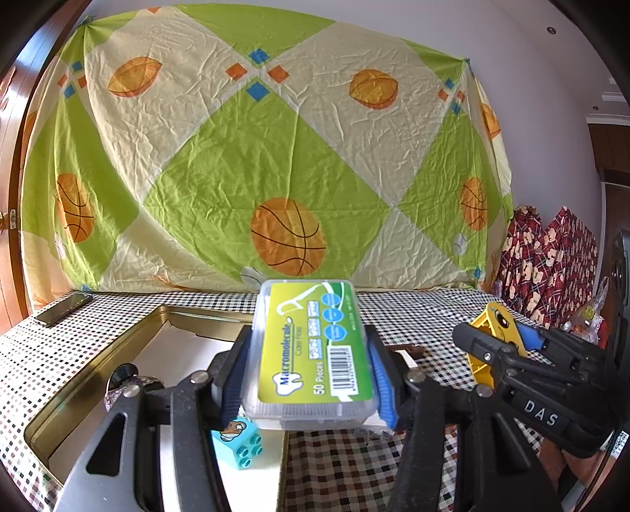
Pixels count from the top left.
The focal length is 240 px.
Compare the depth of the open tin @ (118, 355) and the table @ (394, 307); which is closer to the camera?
The open tin
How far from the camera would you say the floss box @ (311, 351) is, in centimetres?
9.6 cm
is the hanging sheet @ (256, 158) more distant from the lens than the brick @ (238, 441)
Yes
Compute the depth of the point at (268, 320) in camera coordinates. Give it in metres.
0.108 m
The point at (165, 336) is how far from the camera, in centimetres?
28.4 cm
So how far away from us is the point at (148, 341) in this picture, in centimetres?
26.0 cm
